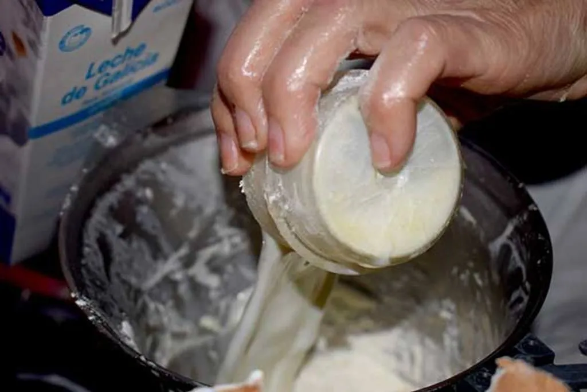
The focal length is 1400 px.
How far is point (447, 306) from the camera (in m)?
0.73
